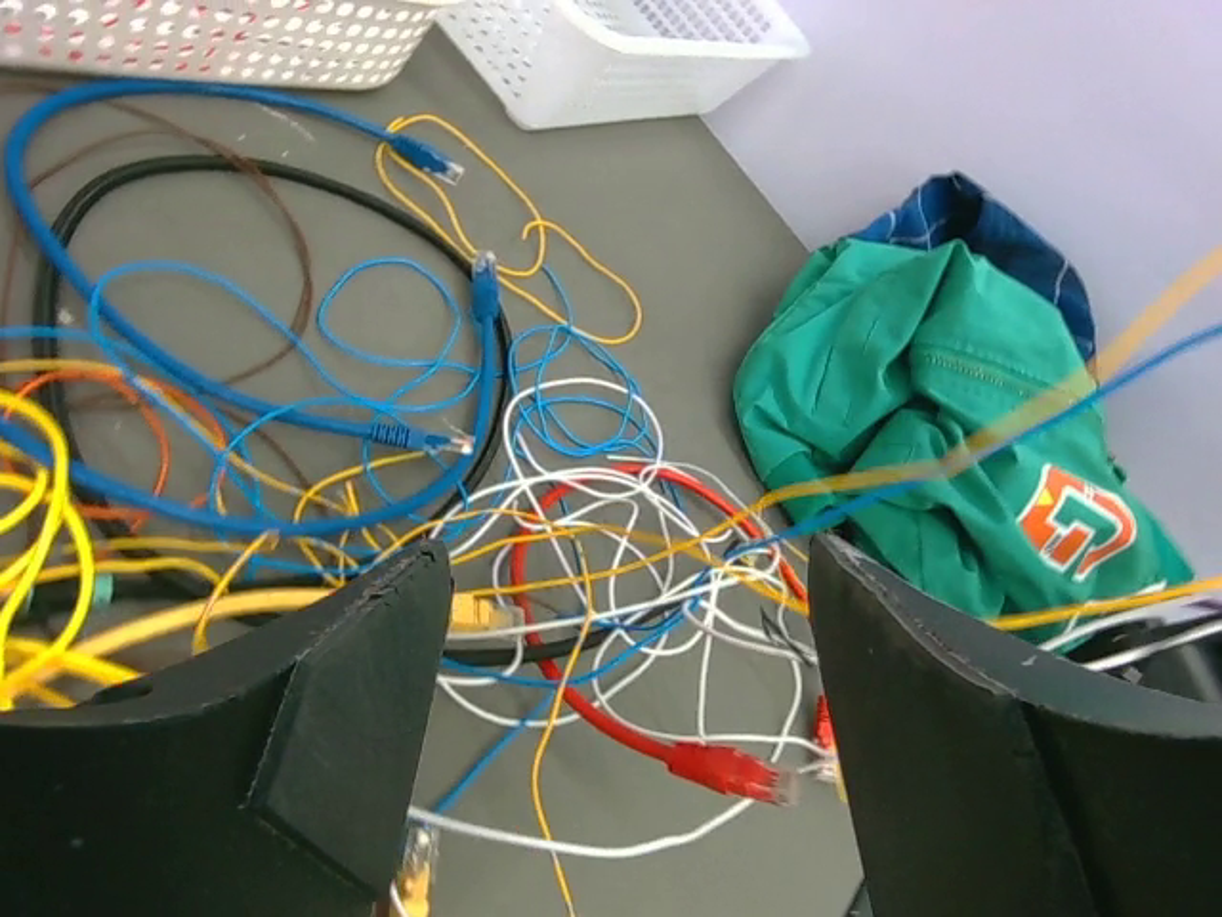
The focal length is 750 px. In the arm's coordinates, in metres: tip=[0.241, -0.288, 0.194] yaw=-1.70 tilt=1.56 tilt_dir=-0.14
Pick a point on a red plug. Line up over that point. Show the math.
Red plug: at (722, 768)
Spot straight below the gripper: (364, 775)
Gap right in the image ≈ 0.095 m
Gap up in the image ≈ -0.003 m
Image right, in the arm's axes = (cos(yaw), sin(yaw)) = (cos(-1.70), sin(-1.70)) = (-0.129, -0.992)
Image up, in the arm's axes = (-sin(yaw), cos(yaw)) = (0.992, -0.129)
Move = gap right * image right + gap up * image up = 0.095 * (-0.129, -0.992) + (-0.003) * (0.992, -0.129) = (-0.015, -0.094) m
Goal = tip + move = (0.241, -0.288) + (-0.015, -0.094) = (0.226, -0.382) m
Distance to move = sqrt((-0.015)^2 + (-0.094)^2) = 0.095 m
Lined up before the move (within 0.02 m)? 0.095 >= 0.02, so no
